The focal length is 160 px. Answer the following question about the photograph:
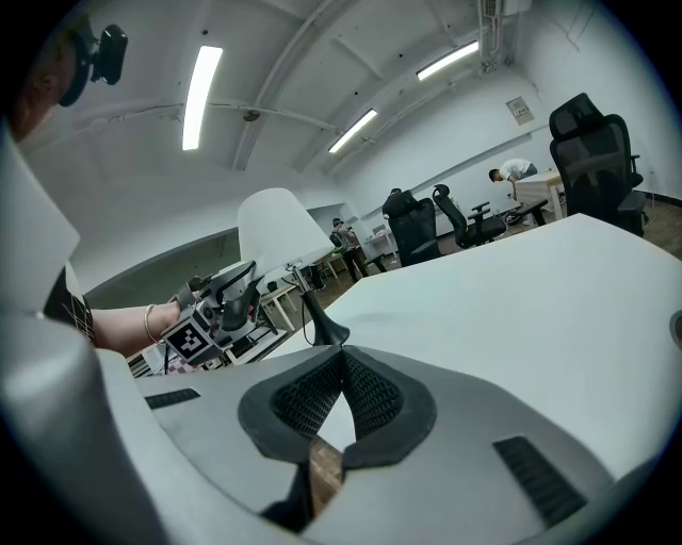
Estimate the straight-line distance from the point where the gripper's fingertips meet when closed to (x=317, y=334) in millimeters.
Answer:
282

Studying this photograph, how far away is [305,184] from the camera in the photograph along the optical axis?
3776 mm

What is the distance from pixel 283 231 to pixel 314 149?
3939mm

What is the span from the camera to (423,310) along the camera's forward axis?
1.032 feet

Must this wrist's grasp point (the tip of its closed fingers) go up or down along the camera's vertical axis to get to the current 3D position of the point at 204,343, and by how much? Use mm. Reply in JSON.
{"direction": "down", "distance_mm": 44}

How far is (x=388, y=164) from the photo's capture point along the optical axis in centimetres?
347.9

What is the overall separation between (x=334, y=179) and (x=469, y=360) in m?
5.124

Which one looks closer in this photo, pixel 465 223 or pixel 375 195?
pixel 465 223

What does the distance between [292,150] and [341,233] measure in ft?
7.217

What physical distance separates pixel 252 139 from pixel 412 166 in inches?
131.79

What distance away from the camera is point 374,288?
0.592 m

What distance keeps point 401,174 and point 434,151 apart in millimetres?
912

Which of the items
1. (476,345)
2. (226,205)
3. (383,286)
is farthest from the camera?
(226,205)

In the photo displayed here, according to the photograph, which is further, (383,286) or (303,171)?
(303,171)

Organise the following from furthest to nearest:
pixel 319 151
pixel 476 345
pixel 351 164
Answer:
pixel 351 164
pixel 319 151
pixel 476 345

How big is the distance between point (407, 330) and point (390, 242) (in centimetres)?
393.6

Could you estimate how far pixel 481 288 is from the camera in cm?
26.6

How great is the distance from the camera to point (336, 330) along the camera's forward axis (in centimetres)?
35.8

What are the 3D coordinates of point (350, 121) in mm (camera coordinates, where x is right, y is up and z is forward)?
(132, 2826, 2520)

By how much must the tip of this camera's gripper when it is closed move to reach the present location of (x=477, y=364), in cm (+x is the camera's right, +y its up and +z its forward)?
(17.0, -6.6, 3.8)

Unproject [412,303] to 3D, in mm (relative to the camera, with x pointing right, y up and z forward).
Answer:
(164, -87, 360)

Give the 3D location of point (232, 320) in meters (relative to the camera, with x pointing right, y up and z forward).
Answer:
(-0.156, -0.076, 0.197)

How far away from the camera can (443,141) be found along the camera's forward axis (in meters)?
2.569

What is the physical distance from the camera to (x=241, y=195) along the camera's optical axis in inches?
106.97

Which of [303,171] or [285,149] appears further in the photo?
[303,171]

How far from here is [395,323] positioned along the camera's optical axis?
325 millimetres

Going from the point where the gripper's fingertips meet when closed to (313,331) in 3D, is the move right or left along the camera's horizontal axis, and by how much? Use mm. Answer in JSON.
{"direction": "left", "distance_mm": 86}
